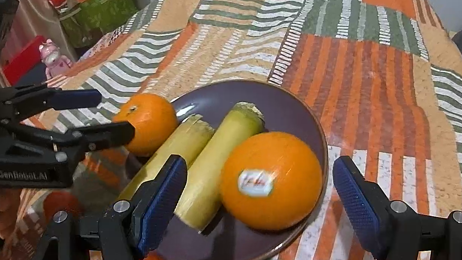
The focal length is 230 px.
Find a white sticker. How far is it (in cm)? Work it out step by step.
Location: (271, 179)
Edges: (256, 169), (256, 197)
Size in pixels = 197 - 169 = 28 px
True size ≈ 1.6 cm
Depth = focal length × true size / size in pixels = 230 × 1.6 / 28 = 13.1 cm
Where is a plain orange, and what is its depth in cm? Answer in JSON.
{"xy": [149, 123], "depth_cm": 19.1}
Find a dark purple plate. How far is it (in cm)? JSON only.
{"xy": [265, 96], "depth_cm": 23.2}
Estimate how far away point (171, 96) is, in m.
0.290
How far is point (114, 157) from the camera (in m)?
0.226
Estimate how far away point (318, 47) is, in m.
0.309
